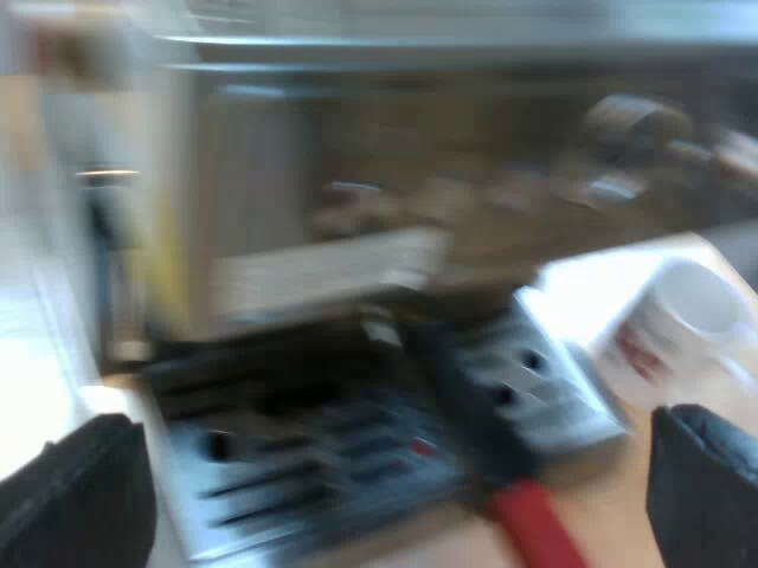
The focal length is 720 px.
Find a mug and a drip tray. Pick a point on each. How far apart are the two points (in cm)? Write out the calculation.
Mug: pixel (661, 367), depth ≈ 52.6 cm
Drip tray: pixel (306, 444), depth ≈ 39.5 cm
Offset across the image ≈ 24.6 cm
Depth offset = 52.6 - 39.5 = 13.1 cm
Total distance = √(offset across the image² + depth offset²) = √(24.6² + 13.1²) = 27.9 cm
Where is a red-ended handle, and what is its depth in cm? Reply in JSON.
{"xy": [525, 515], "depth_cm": 24.5}
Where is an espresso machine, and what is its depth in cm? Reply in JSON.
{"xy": [351, 170], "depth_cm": 19.0}
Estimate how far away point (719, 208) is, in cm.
30.9
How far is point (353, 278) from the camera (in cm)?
22.5
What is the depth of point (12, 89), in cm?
57.6
